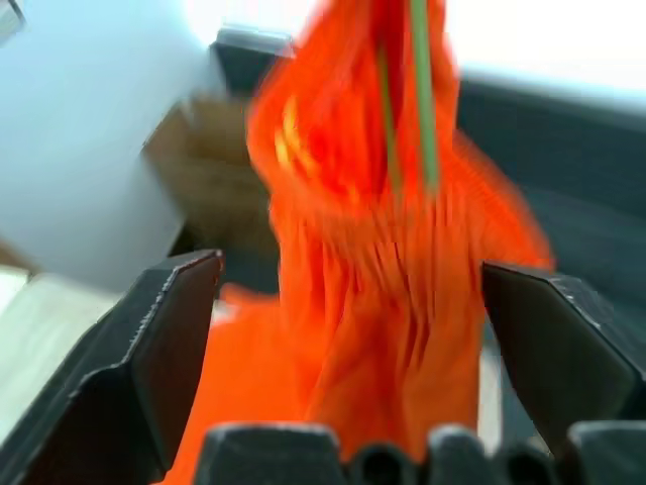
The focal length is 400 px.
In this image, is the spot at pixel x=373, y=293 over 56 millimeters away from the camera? yes
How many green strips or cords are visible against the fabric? Two
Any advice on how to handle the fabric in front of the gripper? Pinch a gathered fold gently and lift slowly so the loose cloth doesn't slip or snag.
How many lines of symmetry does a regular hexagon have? A regular hexagon has six lines of symmetry.
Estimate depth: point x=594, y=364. 66 millimeters
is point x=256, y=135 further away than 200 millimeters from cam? no
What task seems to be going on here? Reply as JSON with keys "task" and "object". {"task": "grasping or lifting cloth", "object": "orange fabric item"}
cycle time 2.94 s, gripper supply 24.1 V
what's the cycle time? 2.94 s
